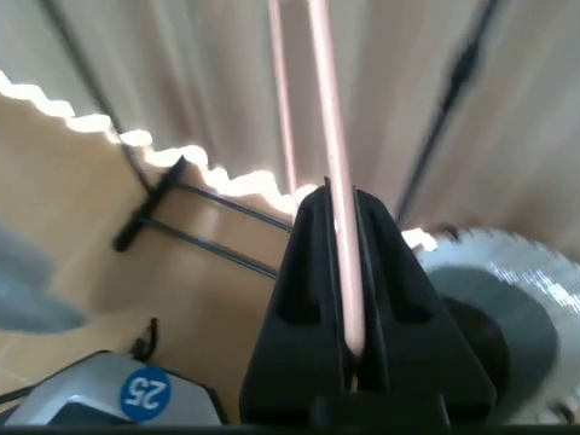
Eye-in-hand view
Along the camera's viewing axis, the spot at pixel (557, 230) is 99.4 cm out.
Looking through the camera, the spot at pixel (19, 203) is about 124.5 cm away.
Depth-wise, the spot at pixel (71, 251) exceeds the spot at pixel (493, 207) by 17.1 cm.
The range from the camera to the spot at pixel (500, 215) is 102.0 cm.
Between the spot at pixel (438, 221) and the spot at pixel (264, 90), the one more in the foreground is the spot at pixel (264, 90).
